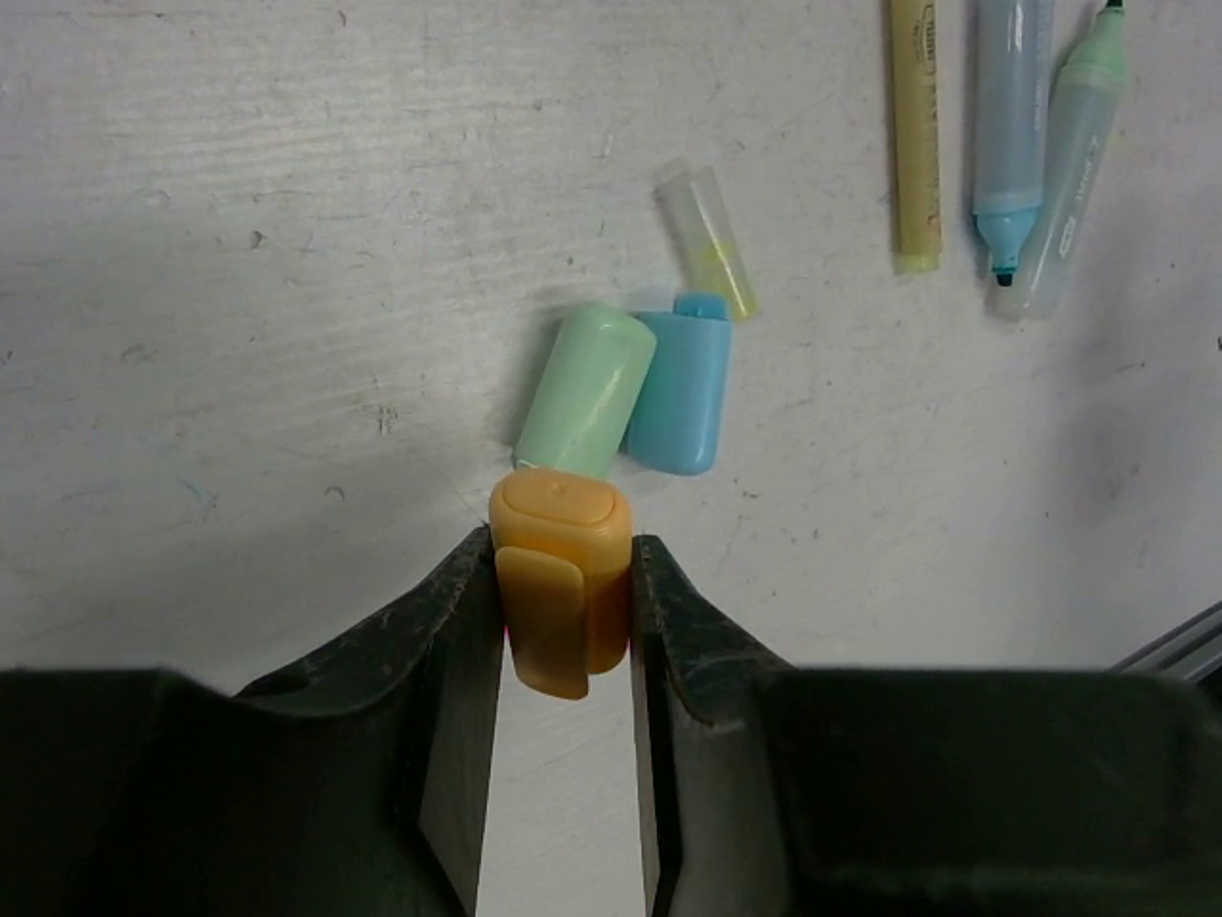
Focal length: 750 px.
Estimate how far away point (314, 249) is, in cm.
15.3
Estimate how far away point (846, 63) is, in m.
0.20
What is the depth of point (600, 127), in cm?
17.5
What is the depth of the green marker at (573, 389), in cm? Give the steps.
Physical span ~ 2.2 cm
Opposite edges: (541, 378), (630, 411)
Span in pixels = sqrt((630 - 541)**2 + (411 - 378)**2) = 95 px
Depth = focal length * physical span / span in pixels = 750 * 2.2 / 95 = 17.4 cm
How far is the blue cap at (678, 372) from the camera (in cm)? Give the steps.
Physical span ~ 4.6 cm
Opposite edges: (670, 472), (686, 295)
Span in pixels = sqrt((686 - 670)**2 + (472 - 295)**2) = 178 px
Depth = focal length * physical span / span in pixels = 750 * 4.6 / 178 = 19.4 cm
